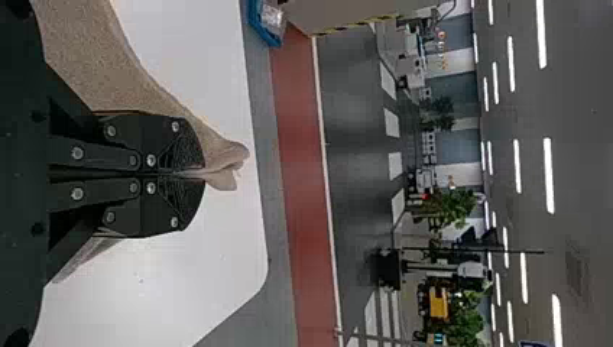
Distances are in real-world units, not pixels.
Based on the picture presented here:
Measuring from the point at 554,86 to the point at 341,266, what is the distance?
4291 millimetres

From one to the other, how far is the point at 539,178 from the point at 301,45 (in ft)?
17.64

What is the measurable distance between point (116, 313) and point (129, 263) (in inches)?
1.63

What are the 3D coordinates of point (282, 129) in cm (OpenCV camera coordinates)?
(-21.7, -32.6, 239.3)

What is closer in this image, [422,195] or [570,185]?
[570,185]

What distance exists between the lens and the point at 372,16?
99.27 inches

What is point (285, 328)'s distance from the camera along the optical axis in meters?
2.19

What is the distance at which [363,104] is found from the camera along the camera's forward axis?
474.7 centimetres

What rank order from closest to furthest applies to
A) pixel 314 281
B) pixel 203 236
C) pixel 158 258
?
pixel 158 258 < pixel 203 236 < pixel 314 281

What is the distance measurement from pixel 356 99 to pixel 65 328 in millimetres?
4409

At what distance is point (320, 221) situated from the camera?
115.09 inches

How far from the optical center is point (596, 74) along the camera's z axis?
3.48m

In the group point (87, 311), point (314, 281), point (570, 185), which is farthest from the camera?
point (570, 185)

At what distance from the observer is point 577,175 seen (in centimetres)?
411.0

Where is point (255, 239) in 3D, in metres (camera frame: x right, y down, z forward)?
(-0.083, 0.100, 0.467)

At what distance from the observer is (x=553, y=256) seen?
5.30 m

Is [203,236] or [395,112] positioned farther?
[395,112]

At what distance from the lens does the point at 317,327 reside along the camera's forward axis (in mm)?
2689

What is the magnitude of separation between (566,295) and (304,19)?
218.71 inches

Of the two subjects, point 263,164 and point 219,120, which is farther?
point 263,164

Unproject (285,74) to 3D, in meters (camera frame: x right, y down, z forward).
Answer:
(-0.203, -0.771, 2.475)

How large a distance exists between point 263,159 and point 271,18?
3.005 ft

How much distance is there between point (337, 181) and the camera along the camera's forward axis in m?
3.42
